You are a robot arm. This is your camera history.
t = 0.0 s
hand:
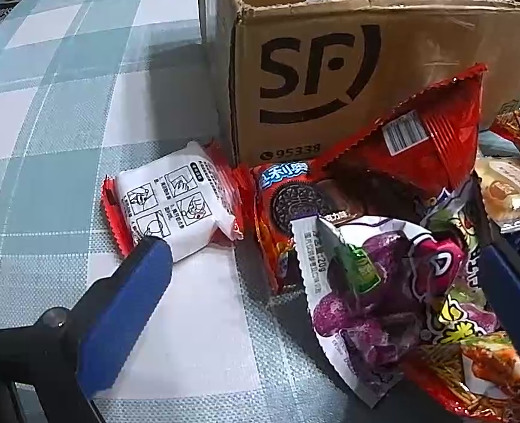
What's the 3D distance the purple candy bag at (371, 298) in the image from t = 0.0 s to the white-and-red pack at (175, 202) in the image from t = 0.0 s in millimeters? about 130mm
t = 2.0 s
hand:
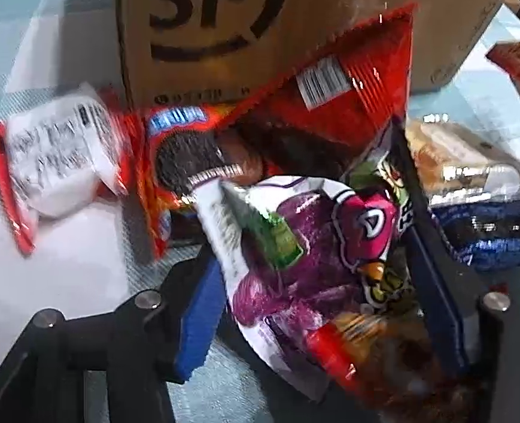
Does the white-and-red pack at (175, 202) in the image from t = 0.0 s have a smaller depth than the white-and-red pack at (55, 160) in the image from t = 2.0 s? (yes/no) no
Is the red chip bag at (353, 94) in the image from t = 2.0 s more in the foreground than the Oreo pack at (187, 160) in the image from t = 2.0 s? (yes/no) yes
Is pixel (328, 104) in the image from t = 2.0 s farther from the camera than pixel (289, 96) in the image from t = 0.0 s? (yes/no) no
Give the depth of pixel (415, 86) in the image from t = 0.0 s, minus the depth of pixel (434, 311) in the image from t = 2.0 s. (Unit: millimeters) 134mm
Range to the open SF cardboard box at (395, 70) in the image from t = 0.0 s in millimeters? about 206mm
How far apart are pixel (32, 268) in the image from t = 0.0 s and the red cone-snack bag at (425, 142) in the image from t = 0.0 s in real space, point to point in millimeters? about 282mm
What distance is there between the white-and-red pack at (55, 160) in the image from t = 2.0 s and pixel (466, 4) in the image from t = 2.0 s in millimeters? about 278mm
